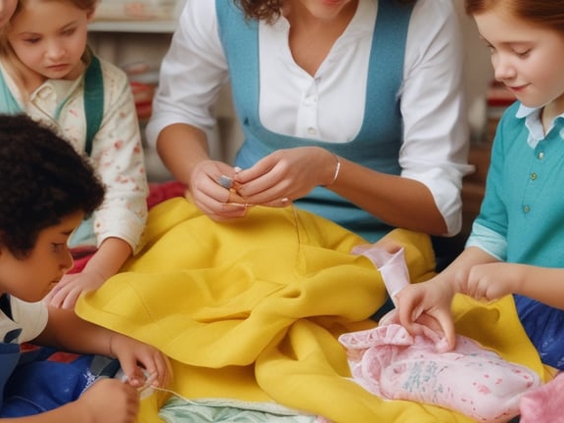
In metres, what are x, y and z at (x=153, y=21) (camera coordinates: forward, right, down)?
(2.35, -0.29, -0.43)

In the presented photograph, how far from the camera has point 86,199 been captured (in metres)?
1.24

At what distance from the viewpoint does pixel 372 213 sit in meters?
1.68

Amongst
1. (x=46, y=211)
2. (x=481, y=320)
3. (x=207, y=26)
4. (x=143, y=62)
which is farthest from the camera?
(x=143, y=62)

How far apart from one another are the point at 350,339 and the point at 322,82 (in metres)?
0.49

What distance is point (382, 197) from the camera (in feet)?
5.34

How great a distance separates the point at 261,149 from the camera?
1801mm

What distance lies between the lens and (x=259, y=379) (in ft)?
4.37

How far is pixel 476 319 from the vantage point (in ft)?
4.79

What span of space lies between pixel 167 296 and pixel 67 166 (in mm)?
312

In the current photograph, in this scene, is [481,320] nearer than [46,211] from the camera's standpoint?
No

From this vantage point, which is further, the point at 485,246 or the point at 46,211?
the point at 485,246

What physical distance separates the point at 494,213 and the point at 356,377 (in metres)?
0.38

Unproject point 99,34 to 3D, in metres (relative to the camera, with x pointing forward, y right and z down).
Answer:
(2.57, -0.46, -0.44)

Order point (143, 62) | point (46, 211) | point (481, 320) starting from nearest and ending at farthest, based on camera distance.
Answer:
point (46, 211)
point (481, 320)
point (143, 62)

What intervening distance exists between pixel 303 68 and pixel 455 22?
263 millimetres

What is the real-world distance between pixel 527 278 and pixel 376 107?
48 centimetres

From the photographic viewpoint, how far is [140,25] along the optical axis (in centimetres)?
235

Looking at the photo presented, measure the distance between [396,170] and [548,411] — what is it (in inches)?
26.7

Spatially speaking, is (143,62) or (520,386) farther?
(143,62)

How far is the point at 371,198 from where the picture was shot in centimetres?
163

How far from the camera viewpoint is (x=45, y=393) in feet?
4.31

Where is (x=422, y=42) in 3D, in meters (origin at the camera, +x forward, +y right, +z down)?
(1.67, 0.23, -0.27)
